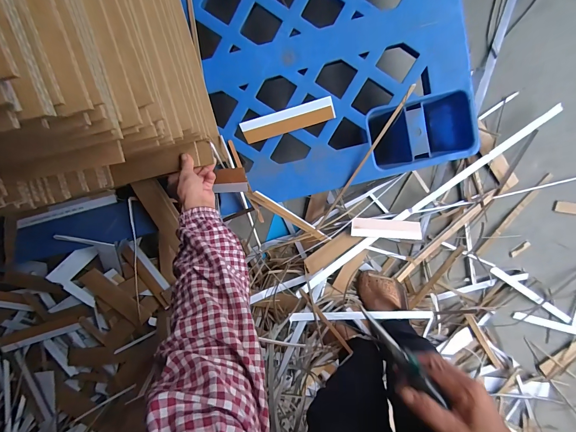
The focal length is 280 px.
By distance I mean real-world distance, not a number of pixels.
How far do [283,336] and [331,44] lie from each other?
589 millimetres

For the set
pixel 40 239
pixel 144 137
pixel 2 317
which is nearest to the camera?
pixel 144 137

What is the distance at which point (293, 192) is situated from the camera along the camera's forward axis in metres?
0.583

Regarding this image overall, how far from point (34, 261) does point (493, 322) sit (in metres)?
1.165

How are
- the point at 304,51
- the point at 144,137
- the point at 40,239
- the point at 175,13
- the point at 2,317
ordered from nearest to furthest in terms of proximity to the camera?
the point at 144,137 → the point at 175,13 → the point at 304,51 → the point at 40,239 → the point at 2,317

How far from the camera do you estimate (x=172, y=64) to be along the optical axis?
0.382 m

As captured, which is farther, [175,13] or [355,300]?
[355,300]

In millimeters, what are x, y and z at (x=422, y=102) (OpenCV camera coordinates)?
(261, -221, 550)

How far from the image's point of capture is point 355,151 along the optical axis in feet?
1.826

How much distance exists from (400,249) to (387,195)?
0.142 meters

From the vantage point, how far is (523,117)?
65.1 centimetres

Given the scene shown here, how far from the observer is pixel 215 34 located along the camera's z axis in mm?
523

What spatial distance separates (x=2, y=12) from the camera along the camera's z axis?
148mm

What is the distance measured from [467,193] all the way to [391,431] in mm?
553

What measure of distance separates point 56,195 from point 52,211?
0.819 ft

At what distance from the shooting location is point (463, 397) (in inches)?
10.42

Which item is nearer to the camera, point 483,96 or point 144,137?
point 144,137

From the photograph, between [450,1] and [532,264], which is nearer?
[450,1]

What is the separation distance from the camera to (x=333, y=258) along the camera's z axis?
675 millimetres

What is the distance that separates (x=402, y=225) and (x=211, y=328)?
1.789 feet

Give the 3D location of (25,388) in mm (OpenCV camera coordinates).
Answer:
(-612, 402, 660)

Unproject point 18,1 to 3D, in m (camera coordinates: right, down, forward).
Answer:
(-0.153, -0.122, 0.161)

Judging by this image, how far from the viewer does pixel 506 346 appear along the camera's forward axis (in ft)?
2.510
